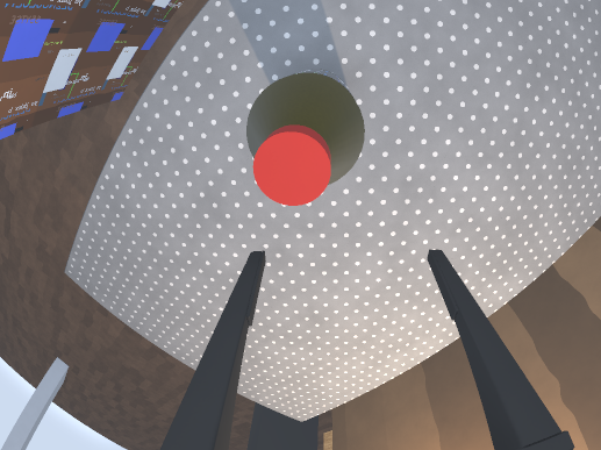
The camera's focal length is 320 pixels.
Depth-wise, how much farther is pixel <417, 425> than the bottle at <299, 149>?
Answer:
38.3 centimetres.
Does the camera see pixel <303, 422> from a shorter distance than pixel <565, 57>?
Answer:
Nope.
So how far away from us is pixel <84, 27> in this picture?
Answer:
49.3 centimetres.
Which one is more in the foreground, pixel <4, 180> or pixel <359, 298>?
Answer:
Pixel <359, 298>.
